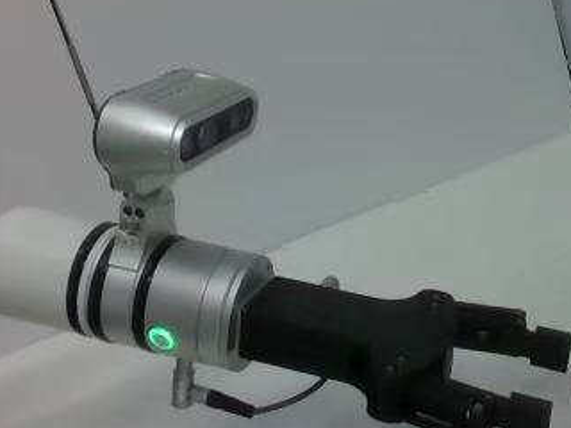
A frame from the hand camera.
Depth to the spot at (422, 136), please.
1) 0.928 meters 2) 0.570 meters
1
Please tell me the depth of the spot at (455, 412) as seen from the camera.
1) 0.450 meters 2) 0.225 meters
1
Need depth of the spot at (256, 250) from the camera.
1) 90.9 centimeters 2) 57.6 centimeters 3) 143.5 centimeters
1
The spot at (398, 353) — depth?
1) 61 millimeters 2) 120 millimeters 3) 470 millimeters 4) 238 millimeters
3
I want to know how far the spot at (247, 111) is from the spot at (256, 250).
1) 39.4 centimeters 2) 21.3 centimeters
1
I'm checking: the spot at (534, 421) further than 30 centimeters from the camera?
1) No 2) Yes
2
